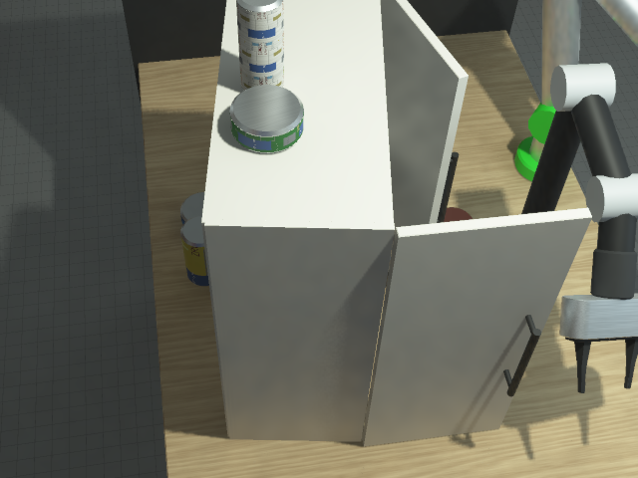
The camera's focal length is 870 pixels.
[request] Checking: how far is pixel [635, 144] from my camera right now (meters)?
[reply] roughly 2.98 m
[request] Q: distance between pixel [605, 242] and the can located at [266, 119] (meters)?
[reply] roughly 0.49 m
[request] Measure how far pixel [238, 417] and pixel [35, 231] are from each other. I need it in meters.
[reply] roughly 1.60 m
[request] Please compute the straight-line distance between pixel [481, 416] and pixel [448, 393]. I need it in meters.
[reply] roughly 0.11 m
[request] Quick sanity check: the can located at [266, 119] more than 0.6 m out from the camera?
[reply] yep
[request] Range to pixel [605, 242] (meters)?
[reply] roughly 1.15 m
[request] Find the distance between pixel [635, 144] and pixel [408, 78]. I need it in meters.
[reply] roughly 2.00 m
